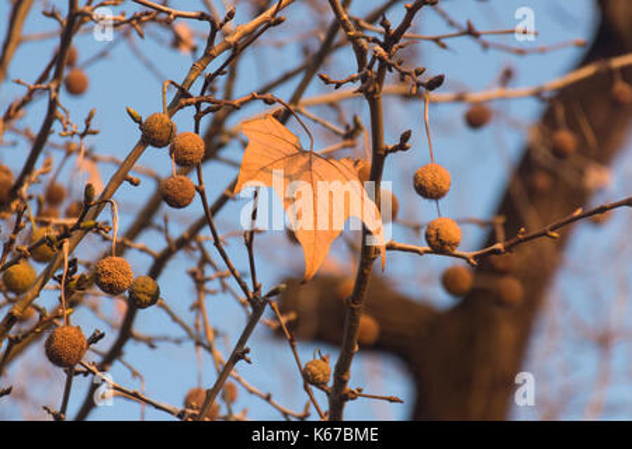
To grasp the spiky seed ball at pixel 66,345, the gripper must open about 2.6 cm.
